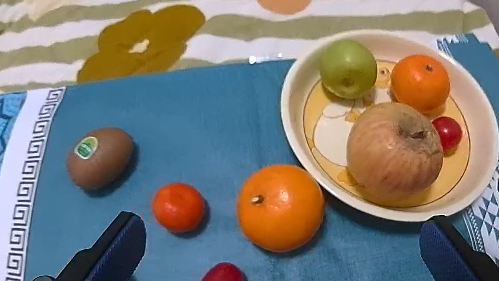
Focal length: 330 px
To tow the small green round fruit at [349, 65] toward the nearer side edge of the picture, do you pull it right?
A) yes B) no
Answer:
A)
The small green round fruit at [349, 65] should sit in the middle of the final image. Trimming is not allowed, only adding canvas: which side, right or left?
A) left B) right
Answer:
B)
